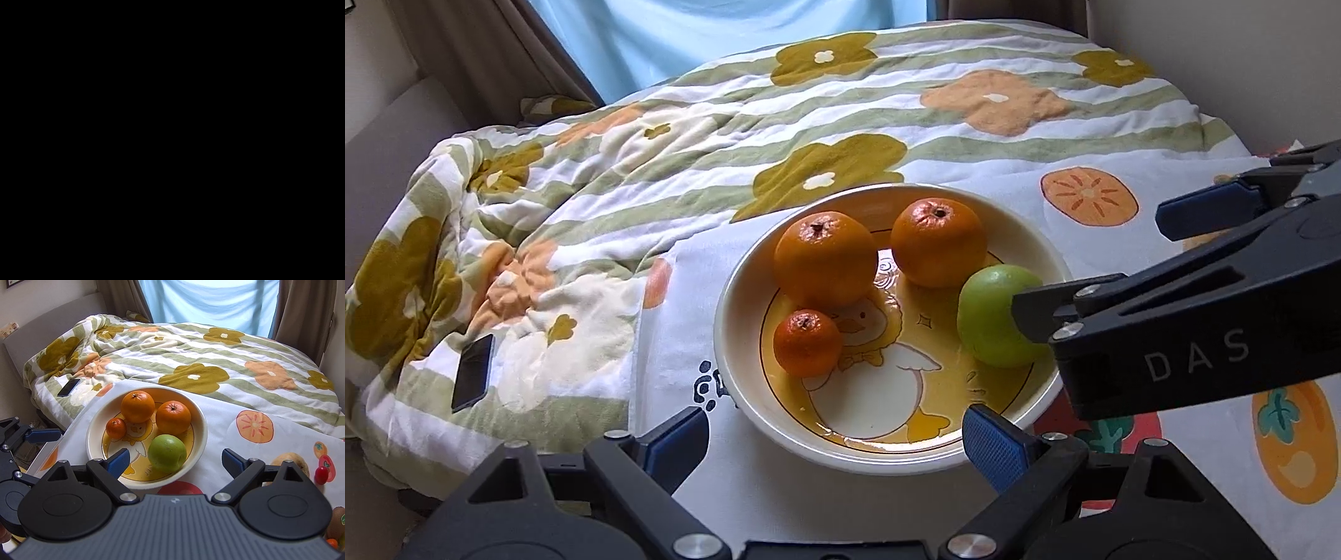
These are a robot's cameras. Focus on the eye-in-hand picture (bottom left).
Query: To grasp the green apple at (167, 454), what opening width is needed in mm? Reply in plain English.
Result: About 53 millimetres.
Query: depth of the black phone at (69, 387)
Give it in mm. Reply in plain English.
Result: About 694 millimetres from the camera.
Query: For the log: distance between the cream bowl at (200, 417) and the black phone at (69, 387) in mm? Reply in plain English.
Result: Just about 743 millimetres.
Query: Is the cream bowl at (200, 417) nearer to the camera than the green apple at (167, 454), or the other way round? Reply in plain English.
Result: The green apple is in front.
